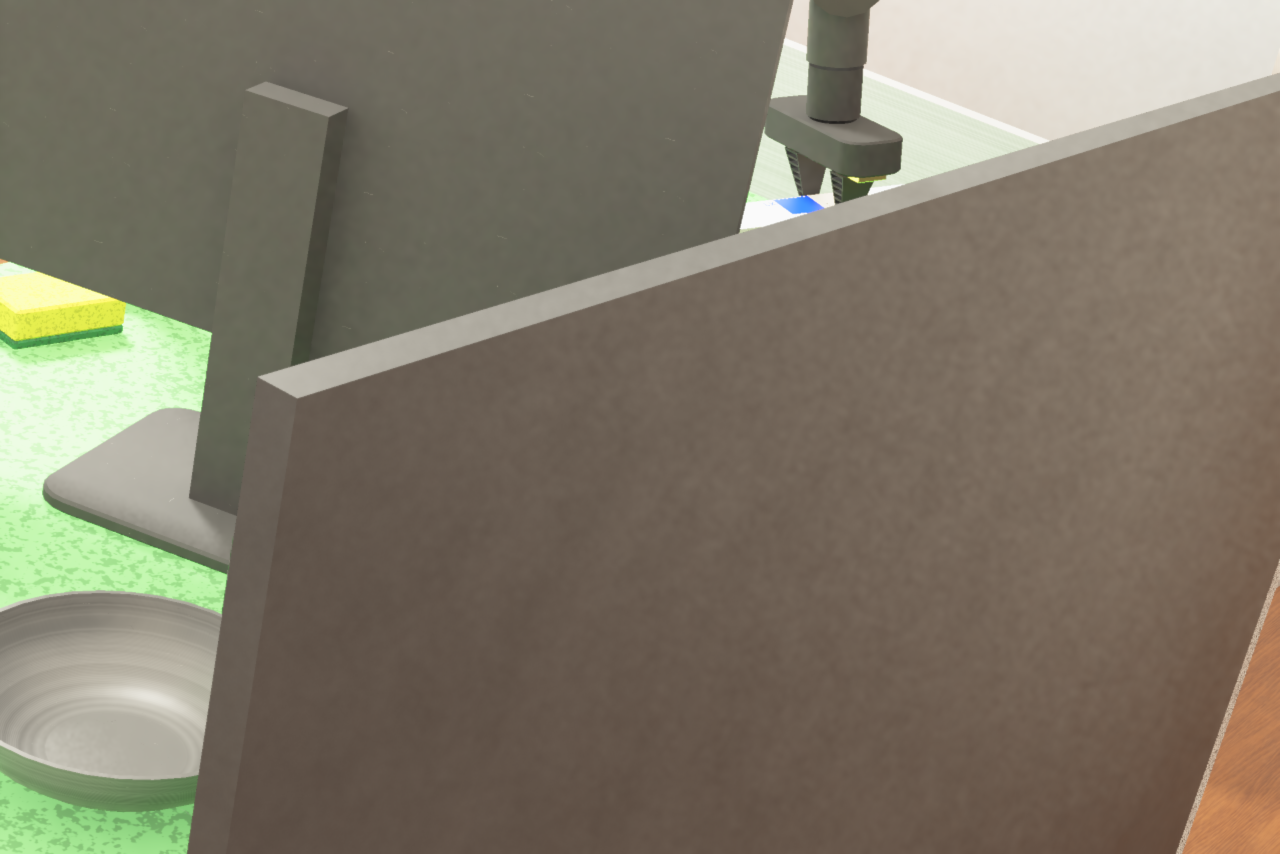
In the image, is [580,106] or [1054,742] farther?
[1054,742]

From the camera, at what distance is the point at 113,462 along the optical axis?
5.031ft

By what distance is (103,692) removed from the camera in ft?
4.267

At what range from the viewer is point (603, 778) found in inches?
46.59

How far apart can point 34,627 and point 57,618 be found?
14 mm

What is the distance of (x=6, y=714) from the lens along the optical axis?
125.6 cm

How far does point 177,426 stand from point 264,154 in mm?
261

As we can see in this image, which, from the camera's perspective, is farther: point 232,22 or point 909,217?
point 232,22

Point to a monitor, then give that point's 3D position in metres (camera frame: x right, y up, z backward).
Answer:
(350, 184), at (-0.172, 0.144, -1.427)

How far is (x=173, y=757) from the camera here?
1.263 m

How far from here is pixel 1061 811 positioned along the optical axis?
72.88 inches

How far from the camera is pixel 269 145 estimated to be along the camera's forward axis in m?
1.407

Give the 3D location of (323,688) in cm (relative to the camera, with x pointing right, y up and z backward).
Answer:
(-12.5, -10.3, -94.9)

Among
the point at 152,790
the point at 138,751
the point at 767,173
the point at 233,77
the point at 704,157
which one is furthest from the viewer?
the point at 767,173

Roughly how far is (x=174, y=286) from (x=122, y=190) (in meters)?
0.067

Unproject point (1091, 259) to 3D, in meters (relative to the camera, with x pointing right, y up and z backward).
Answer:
(0.269, 0.100, -1.433)

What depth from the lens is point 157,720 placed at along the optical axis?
4.235 ft

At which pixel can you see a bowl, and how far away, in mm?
[106,697], 1299 mm

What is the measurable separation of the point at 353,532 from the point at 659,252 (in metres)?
0.486
